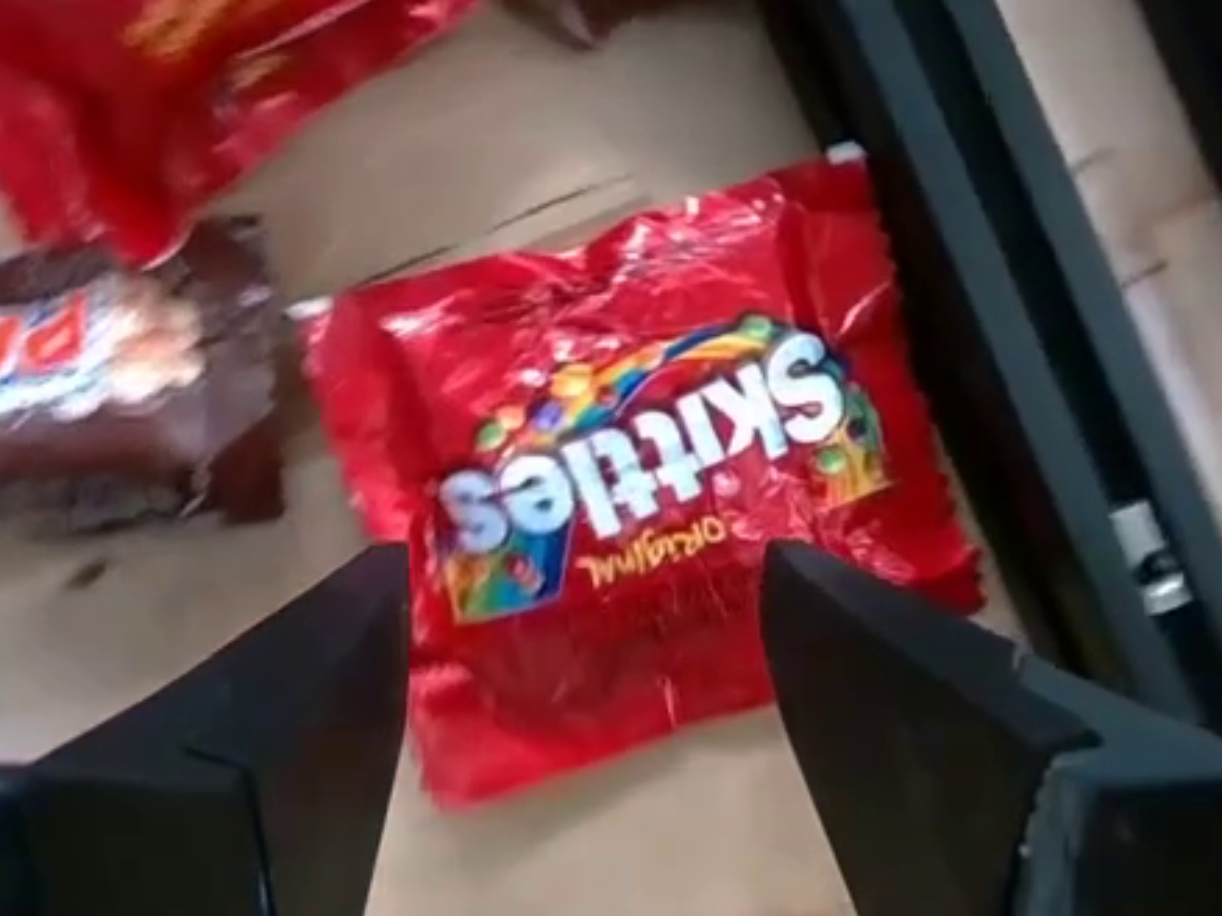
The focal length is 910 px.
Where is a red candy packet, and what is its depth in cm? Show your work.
Position in the image: (619, 407)
Endpoints: (581, 249), (714, 714)
Span in pixels = sqrt((714 - 581)^2 + (714 - 249)^2) = 484 px
True span ≈ 6.8 cm
Distance from the camera = focal length * true span / span in pixels = 910 * 6.8 / 484 = 12.8 cm
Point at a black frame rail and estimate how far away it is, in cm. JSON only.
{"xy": [883, 23], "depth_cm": 11.7}
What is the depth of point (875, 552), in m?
0.13
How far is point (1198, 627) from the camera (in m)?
0.12
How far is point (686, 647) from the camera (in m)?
0.12
